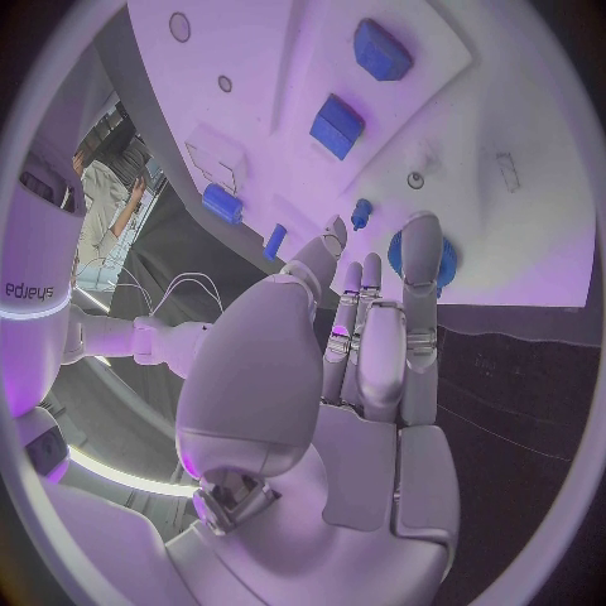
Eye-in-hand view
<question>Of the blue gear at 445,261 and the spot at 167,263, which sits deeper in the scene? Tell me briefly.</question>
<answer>The spot at 167,263 is farther.</answer>
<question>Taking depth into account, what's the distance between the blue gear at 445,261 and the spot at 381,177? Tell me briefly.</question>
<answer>Estimated: 7.1 centimetres.</answer>
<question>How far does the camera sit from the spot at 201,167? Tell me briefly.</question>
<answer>16.9 centimetres, roughly.</answer>
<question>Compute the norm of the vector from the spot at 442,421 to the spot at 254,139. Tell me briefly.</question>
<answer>Estimated: 79.7 centimetres.</answer>
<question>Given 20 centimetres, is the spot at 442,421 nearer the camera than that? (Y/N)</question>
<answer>N.</answer>
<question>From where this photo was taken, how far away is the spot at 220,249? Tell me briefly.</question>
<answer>The camera is 110.0 centimetres from the spot at 220,249.</answer>
